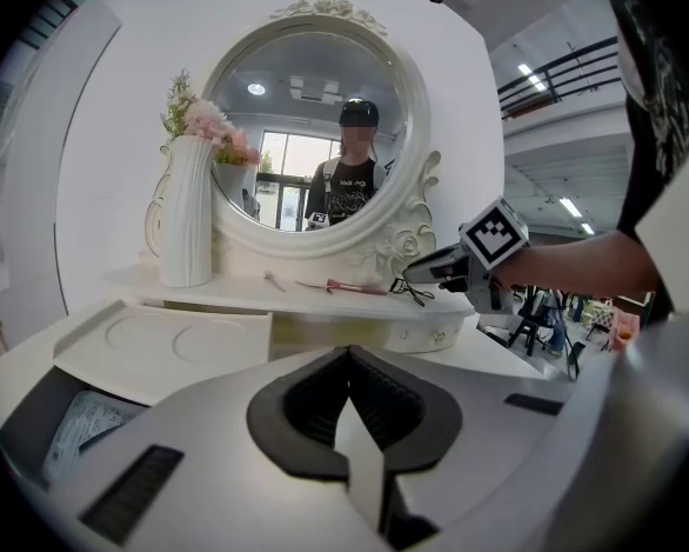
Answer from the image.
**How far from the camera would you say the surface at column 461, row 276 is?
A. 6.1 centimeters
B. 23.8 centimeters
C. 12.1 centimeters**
B

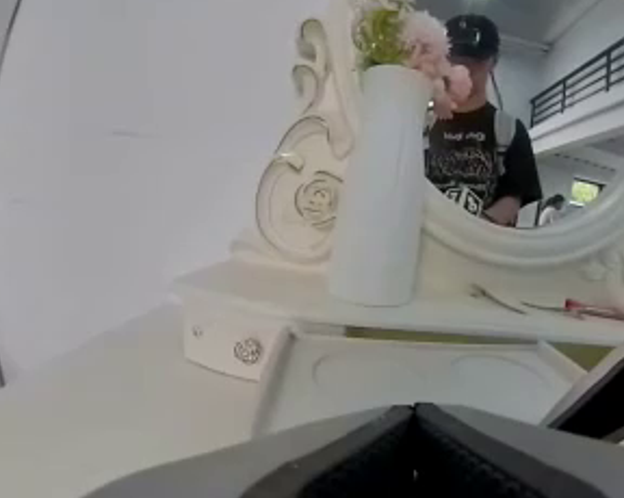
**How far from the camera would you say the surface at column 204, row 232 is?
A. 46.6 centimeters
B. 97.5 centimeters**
A

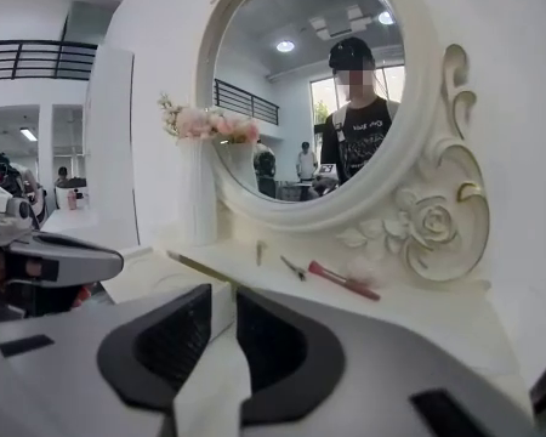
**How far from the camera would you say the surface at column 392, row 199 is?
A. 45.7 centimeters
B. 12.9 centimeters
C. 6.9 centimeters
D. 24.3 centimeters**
D

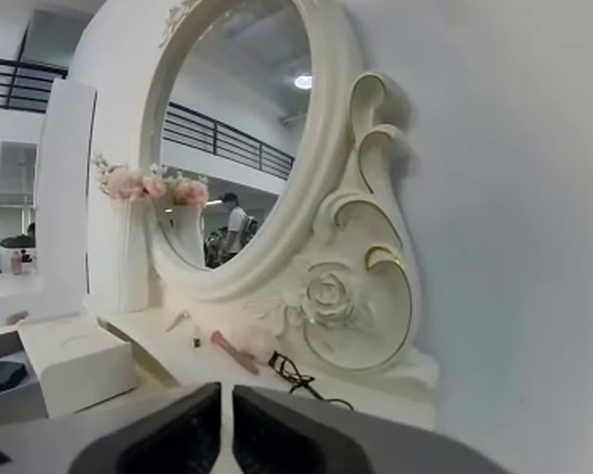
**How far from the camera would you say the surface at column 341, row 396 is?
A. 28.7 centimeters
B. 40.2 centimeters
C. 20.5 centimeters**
C

